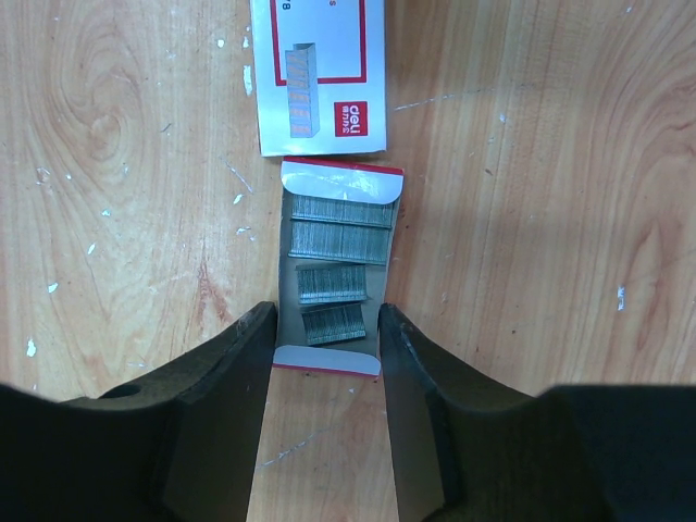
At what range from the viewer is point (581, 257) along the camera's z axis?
151 mm

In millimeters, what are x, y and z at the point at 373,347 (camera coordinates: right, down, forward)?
(10, 31, 148)

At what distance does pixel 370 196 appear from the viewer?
133mm

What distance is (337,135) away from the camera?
128 mm

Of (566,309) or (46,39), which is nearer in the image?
(46,39)

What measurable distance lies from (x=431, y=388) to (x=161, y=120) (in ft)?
0.388

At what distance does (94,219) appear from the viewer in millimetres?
144

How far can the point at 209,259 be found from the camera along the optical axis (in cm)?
14.8

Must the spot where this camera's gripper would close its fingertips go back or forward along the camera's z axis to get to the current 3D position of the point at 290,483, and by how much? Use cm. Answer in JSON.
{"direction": "forward", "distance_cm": 2.3}

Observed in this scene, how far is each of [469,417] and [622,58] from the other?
0.468 feet

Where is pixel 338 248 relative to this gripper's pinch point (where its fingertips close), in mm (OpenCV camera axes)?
(4, -23, -8)

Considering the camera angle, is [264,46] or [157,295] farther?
[157,295]

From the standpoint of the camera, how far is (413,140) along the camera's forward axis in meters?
0.140

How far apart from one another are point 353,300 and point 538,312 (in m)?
0.070

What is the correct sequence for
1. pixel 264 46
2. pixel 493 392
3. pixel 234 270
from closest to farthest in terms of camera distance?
pixel 493 392
pixel 264 46
pixel 234 270

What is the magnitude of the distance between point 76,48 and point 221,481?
134 millimetres

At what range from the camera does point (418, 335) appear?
11.1cm

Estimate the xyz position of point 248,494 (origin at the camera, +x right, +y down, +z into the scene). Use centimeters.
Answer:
(-2.5, 6.2, 11.0)

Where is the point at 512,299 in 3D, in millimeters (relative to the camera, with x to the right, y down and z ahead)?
(61, 15, 154)

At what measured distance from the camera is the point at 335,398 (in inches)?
6.41

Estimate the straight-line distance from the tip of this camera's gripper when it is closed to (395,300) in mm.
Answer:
25

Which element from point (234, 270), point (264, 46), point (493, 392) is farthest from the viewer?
point (234, 270)

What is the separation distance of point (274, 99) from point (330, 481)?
0.481 feet

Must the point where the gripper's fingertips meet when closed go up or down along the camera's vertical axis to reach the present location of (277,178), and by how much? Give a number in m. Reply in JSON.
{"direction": "up", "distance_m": 0.046}

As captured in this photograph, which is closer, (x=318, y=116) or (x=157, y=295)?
(x=318, y=116)

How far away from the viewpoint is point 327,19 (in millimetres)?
119

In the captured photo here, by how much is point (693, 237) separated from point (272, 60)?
0.157m
